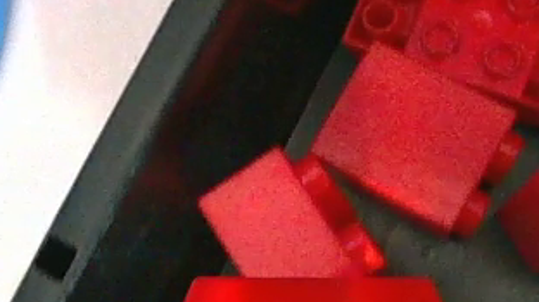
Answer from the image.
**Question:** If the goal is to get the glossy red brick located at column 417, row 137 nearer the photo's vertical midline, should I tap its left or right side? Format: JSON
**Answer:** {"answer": "right"}

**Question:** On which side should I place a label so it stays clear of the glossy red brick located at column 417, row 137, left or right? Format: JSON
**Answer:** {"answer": "left"}

